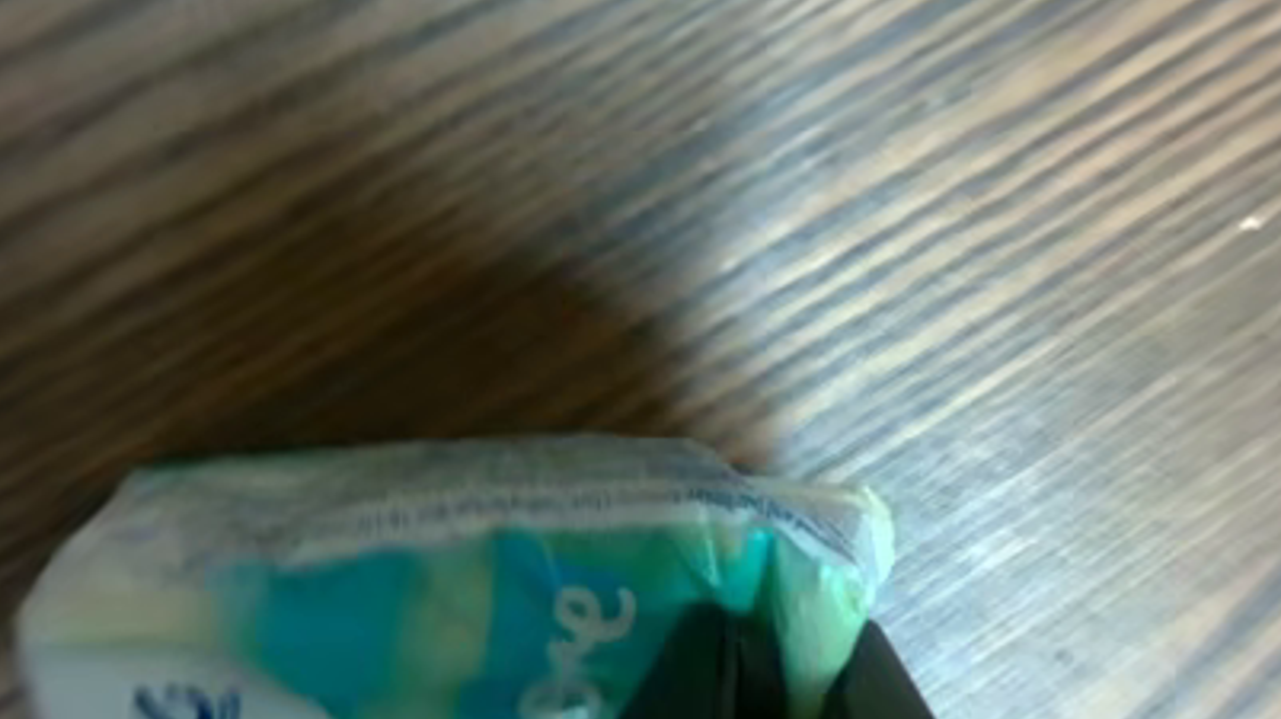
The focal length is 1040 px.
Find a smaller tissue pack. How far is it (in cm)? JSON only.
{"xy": [343, 631], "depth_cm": 8.2}
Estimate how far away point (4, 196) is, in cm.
9.1
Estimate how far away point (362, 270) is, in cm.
10.0
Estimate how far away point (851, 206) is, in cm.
11.2
